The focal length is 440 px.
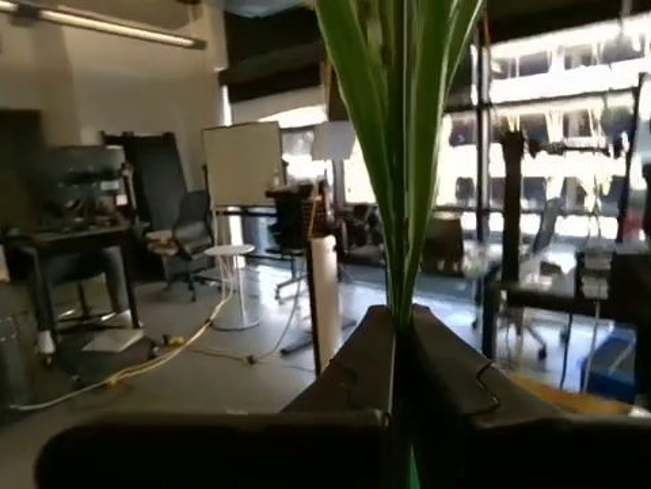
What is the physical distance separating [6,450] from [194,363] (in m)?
1.22

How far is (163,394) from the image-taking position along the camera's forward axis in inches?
119.44

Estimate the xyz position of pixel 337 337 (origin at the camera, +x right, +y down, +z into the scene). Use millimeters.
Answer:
(78, 587, 2774)

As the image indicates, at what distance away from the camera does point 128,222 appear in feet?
11.37

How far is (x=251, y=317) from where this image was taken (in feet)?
14.27

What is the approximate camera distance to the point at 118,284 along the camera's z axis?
12.502 ft

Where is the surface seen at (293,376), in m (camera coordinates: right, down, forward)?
(-0.220, 0.939, 3.133)

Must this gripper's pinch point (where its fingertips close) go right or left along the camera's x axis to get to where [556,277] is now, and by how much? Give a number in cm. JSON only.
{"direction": "right", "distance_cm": 60.5}

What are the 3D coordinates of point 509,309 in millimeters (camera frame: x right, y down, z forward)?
(500, 175, 1155)

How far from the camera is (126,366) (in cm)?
338.9

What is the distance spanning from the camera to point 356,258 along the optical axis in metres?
2.79

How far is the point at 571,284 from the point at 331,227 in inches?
73.44

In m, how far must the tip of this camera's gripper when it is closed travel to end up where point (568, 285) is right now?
1.14

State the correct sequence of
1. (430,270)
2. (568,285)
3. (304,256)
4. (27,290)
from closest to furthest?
(568,285), (430,270), (304,256), (27,290)

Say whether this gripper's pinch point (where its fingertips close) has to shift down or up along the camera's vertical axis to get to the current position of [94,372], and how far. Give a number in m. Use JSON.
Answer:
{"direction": "down", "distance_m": 0.915}

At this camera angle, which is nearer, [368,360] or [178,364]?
[368,360]

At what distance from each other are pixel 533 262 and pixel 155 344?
343.5cm

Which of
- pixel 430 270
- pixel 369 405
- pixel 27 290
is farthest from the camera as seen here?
pixel 27 290

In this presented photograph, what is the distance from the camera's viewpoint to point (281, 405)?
2779 millimetres

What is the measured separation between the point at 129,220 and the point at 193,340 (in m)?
1.16

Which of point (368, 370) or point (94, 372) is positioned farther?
point (94, 372)

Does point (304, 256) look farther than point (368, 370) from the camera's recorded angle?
Yes

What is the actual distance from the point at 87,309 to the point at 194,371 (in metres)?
1.32

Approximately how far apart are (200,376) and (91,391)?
70.4 centimetres

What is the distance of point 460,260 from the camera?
98.55 inches

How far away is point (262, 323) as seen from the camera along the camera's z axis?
4.18m

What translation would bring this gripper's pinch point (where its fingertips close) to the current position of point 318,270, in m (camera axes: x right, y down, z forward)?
(-0.058, 0.139, 2.541)
